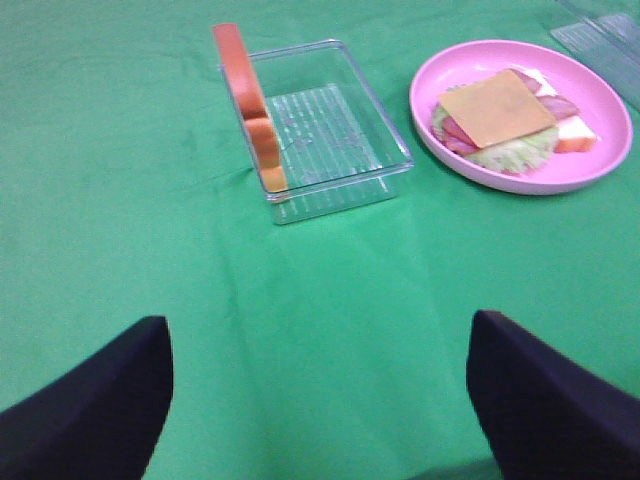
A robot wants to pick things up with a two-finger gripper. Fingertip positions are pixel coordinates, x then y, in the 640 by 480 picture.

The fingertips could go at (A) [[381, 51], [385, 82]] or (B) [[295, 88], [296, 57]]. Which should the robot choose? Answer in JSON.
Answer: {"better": "B", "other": "misses"}

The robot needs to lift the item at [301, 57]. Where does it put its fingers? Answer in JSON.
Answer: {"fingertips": [[211, 120], [280, 89]]}

